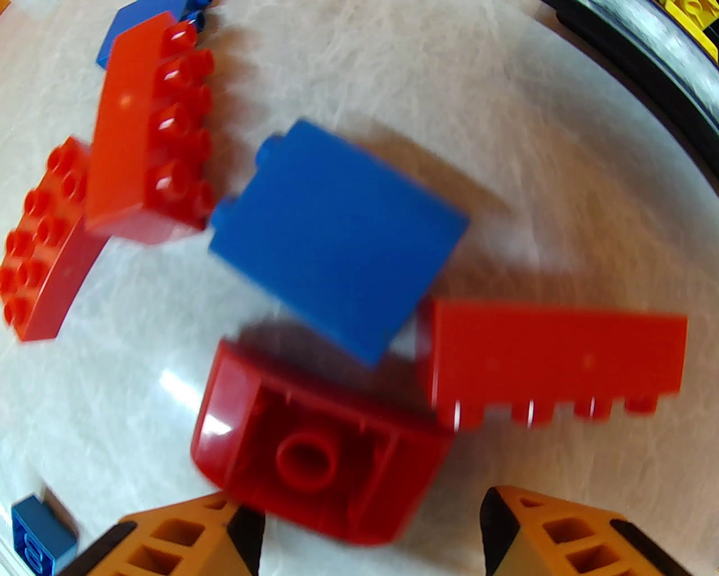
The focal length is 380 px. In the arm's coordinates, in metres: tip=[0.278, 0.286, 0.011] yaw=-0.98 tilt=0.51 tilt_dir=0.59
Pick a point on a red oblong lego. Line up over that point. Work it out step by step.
Red oblong lego: at (556, 365)
Where the gripper would land: (371, 498)
Offset right in the picture ≈ 0.034 m
Offset up in the picture ≈ 0.037 m
Picture right, in the arm's axes = (cos(yaw), sin(yaw)) = (cos(-0.98), sin(-0.98)) = (0.557, -0.830)
Picture up, in the arm's axes = (-sin(yaw), cos(yaw)) = (0.830, 0.557)
Move = offset right * picture right + offset up * picture up = 0.034 * (0.557, -0.830) + 0.037 * (0.830, 0.557) = (0.050, -0.008) m
New position = tip + move = (0.278, 0.286) + (0.050, -0.008) = (0.328, 0.278) m
Distance to move = sqrt(0.050^2 + (-0.008)^2) = 0.051 m
Lined up before the move (within 0.02 m)? 0.051 >= 0.02, so no
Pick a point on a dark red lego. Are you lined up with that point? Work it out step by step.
Dark red lego: at (314, 444)
Where the gripper would land: (371, 498)
Offset right in the picture ≈ -0.012 m
Offset up in the picture ≈ 0.020 m
Picture right, in the arm's axes = (cos(yaw), sin(yaw)) = (cos(-0.98), sin(-0.98)) = (0.557, -0.830)
Picture up, in the arm's axes = (-sin(yaw), cos(yaw)) = (0.830, 0.557)
Move = offset right * picture right + offset up * picture up = -0.012 * (0.557, -0.830) + 0.020 * (0.830, 0.557) = (0.010, 0.021) m
New position = tip + move = (0.278, 0.286) + (0.010, 0.021) = (0.288, 0.307) m
Distance to move = sqrt(0.010^2 + 0.021^2) = 0.023 m
Lined up (within 0.02 m)? 0.023 >= 0.02, so no
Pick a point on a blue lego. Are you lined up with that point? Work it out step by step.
Blue lego: at (337, 235)
Where the gripper would land: (371, 498)
Offset right in the picture ≈ -0.005 m
Offset up in the picture ≈ 0.060 m
Picture right, in the arm's axes = (cos(yaw), sin(yaw)) = (cos(-0.98), sin(-0.98)) = (0.557, -0.830)
Picture up, in the arm's axes = (-sin(yaw), cos(yaw)) = (0.830, 0.557)
Move = offset right * picture right + offset up * picture up = -0.005 * (0.557, -0.830) + 0.060 * (0.830, 0.557) = (0.047, 0.038) m
New position = tip + move = (0.278, 0.286) + (0.047, 0.038) = (0.325, 0.324) m
Distance to move = sqrt(0.047^2 + 0.038^2) = 0.060 m
Lined up (within 0.02 m)? 0.060 >= 0.02, so no
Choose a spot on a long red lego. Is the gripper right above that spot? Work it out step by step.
Long red lego: at (149, 129)
Where the gripper would land: (371, 498)
Offset right in the picture ≈ -0.049 m
Offset up in the picture ≈ 0.088 m
Picture right, in the arm's axes = (cos(yaw), sin(yaw)) = (cos(-0.98), sin(-0.98)) = (0.557, -0.830)
Picture up, in the arm's axes = (-sin(yaw), cos(yaw)) = (0.830, 0.557)
Move = offset right * picture right + offset up * picture up = -0.049 * (0.557, -0.830) + 0.088 * (0.830, 0.557) = (0.046, 0.090) m
New position = tip + move = (0.278, 0.286) + (0.046, 0.090) = (0.324, 0.376) m
Distance to move = sqrt(0.046^2 + 0.090^2) = 0.101 m
Lined up (within 0.02 m)? 0.101 >= 0.02, so no
